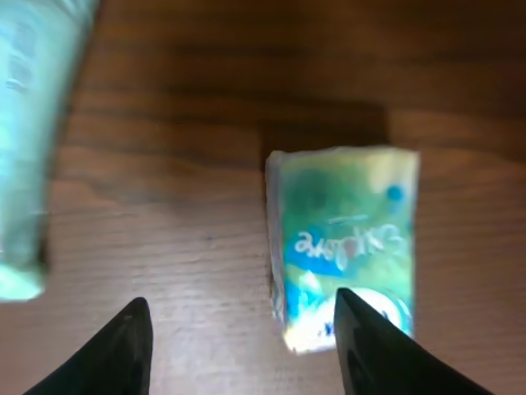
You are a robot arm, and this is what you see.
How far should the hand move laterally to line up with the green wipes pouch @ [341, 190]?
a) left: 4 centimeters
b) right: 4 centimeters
b) right: 4 centimeters
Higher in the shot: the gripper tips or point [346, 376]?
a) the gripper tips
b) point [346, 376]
a) the gripper tips
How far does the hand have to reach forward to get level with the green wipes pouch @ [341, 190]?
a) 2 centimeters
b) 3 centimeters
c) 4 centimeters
c) 4 centimeters
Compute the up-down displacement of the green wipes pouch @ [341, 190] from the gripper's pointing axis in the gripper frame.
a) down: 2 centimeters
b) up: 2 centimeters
b) up: 2 centimeters
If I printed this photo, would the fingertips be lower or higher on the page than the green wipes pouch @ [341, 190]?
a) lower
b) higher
a) lower
